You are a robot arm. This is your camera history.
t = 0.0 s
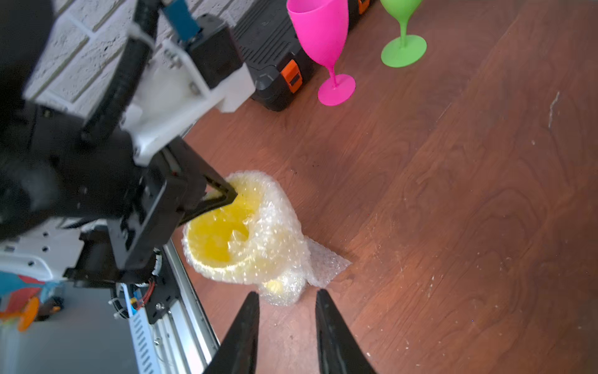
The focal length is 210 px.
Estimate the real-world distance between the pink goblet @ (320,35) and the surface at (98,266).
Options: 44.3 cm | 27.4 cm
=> 44.3 cm
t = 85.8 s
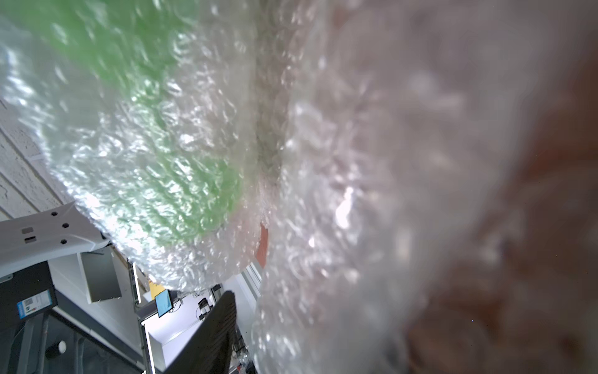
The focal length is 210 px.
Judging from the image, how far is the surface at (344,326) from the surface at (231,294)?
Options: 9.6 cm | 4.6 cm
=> 4.6 cm
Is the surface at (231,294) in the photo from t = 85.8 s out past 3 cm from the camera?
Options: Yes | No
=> Yes
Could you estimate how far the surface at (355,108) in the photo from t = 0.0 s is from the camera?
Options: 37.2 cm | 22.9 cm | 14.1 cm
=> 37.2 cm
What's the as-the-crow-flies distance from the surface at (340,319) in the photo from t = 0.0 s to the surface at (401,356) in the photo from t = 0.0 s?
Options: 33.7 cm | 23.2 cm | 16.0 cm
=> 23.2 cm
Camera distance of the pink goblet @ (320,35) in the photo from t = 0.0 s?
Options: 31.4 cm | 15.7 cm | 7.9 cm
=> 31.4 cm
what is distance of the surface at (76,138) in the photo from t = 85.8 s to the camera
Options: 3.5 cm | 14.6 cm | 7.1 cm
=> 7.1 cm
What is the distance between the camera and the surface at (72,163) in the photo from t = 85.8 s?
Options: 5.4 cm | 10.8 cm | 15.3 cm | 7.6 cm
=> 7.6 cm
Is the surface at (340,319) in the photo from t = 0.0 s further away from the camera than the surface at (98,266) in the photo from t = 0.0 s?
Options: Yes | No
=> No
